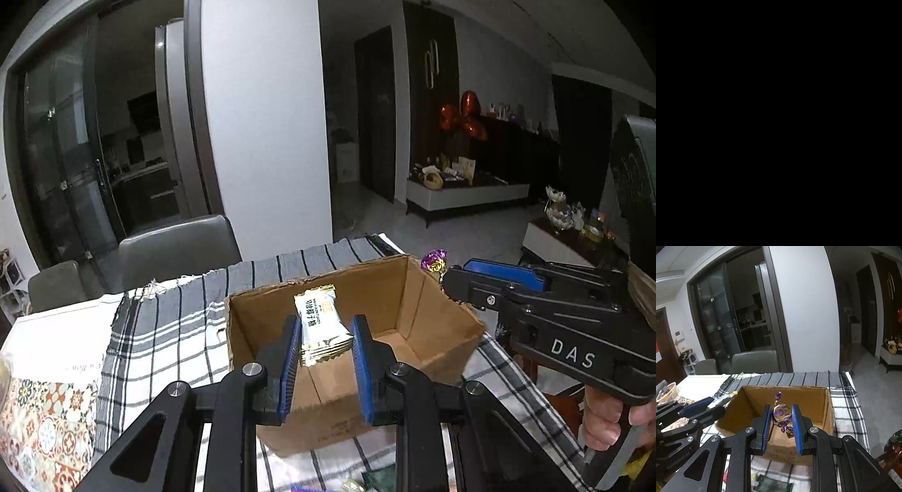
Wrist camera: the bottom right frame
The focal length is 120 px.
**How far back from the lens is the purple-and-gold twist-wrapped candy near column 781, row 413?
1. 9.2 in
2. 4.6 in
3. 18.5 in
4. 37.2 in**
2

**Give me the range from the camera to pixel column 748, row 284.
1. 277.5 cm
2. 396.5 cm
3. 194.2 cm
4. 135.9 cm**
1

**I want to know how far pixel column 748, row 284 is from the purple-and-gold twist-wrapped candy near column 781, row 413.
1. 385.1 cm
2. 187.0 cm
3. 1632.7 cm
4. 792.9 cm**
1

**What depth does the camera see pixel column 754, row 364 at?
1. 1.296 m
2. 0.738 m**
2

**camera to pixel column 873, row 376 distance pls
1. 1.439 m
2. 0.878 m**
1

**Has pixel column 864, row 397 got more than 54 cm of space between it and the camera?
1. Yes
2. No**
1

